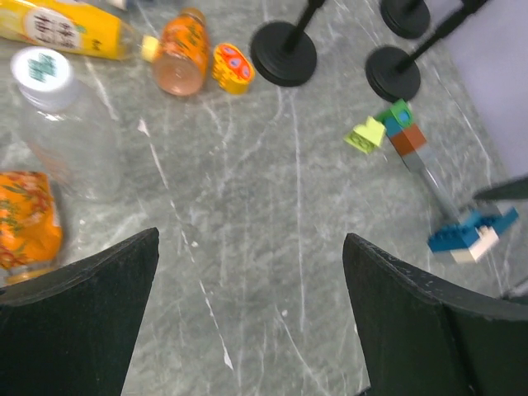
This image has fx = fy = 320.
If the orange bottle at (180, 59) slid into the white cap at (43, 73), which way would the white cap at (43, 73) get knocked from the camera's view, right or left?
Left
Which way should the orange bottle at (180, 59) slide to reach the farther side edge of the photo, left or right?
Right
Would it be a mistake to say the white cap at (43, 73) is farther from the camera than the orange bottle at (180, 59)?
Yes
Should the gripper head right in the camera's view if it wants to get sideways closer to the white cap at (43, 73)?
No
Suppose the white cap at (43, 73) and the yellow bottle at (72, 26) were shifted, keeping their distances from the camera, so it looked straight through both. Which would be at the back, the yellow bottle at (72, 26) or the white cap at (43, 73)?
The yellow bottle
